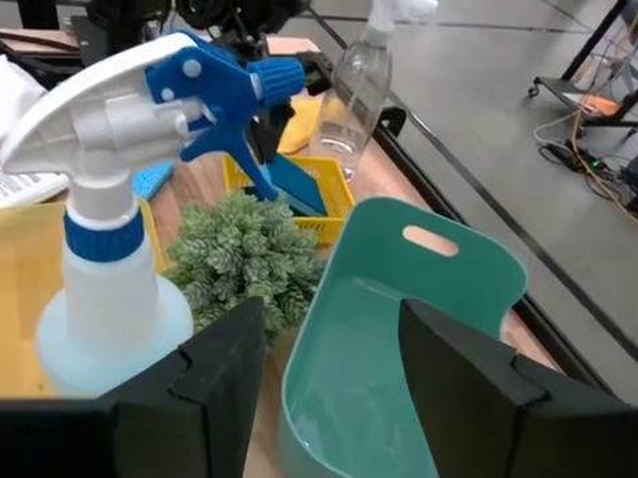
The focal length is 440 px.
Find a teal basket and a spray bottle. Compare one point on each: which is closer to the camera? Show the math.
Teal basket: pixel (352, 437), depth ≈ 39.7 cm
Spray bottle: pixel (352, 101), depth ≈ 55.9 cm
Depths: 39.7 < 55.9
Closer to the camera: teal basket
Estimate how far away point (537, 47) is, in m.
4.13
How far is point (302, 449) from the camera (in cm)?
27.3
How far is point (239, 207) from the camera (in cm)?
36.0
